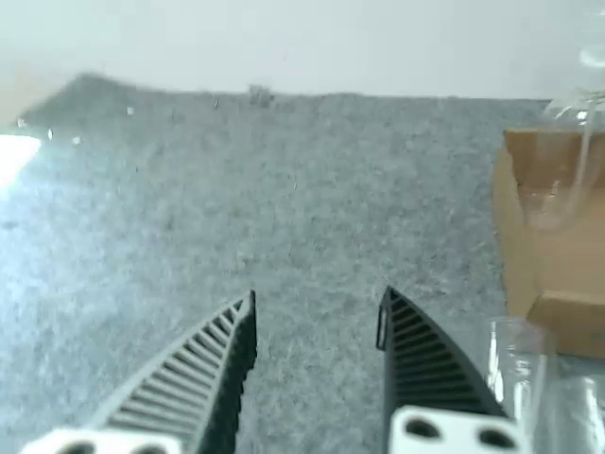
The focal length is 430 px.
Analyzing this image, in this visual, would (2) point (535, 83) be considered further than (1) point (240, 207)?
Yes

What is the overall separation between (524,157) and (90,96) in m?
0.425

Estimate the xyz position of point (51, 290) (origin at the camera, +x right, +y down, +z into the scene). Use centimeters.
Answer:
(-16.5, 3.7, 28.2)

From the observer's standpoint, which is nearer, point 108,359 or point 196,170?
point 108,359

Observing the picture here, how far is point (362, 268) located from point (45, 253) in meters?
0.222

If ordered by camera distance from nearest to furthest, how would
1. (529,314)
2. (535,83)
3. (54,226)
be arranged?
(529,314)
(54,226)
(535,83)

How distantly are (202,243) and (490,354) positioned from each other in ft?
0.628

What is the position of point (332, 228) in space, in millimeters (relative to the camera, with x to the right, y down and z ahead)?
(21, -4, 299)

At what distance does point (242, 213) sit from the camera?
0.316 meters

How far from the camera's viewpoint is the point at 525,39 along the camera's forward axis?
40.9 centimetres

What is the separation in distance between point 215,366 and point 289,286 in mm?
172

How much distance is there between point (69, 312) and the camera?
0.886 feet

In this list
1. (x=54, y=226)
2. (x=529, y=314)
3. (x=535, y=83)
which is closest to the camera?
(x=529, y=314)

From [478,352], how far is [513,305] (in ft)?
0.123

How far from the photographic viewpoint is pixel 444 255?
28.0cm

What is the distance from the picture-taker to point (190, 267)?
0.926 feet

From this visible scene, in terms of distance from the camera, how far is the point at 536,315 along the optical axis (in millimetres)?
225

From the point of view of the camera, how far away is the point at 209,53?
507 millimetres

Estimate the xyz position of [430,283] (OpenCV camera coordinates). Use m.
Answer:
(0.080, 0.030, 0.266)

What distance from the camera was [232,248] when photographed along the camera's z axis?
291 mm

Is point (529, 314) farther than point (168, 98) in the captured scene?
No

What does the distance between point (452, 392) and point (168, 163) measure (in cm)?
33.1

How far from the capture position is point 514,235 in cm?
26.3
